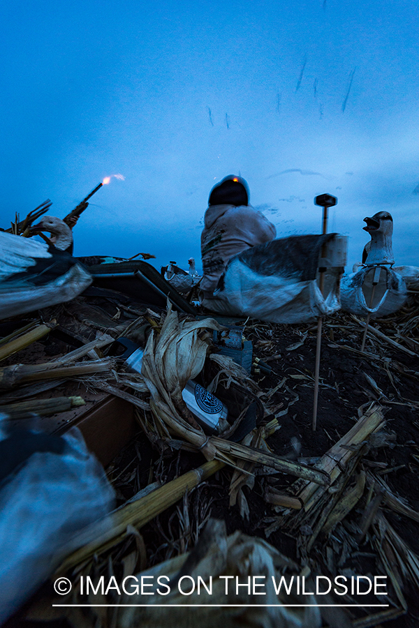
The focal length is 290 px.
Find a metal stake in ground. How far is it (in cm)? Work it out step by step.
Location: (321, 269)
Edges: (313, 430), (325, 194)
Apparent size = √((325 − 313)² + (430 − 194)²) = 236 px
Physical size ≈ 66.5 cm
Distance = focal length × physical size / apparent size = 290 × 66.5 / 236 = 81.7 cm
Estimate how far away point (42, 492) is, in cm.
46.3
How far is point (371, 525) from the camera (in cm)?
64.0
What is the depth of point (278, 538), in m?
0.590
